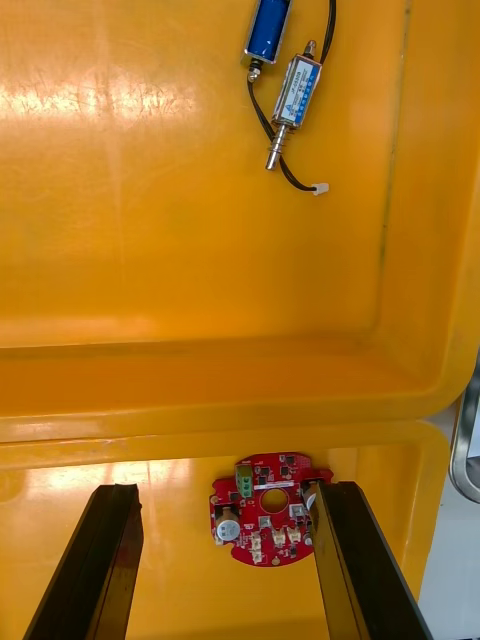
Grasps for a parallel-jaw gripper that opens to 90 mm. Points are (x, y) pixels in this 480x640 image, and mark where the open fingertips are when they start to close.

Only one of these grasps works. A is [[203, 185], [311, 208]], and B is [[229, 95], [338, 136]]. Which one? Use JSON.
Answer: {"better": "B", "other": "misses"}

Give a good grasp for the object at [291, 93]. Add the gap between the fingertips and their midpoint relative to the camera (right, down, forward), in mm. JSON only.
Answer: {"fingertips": [[245, 125], [334, 103]], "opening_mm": 47, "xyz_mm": [31, -100, 201]}

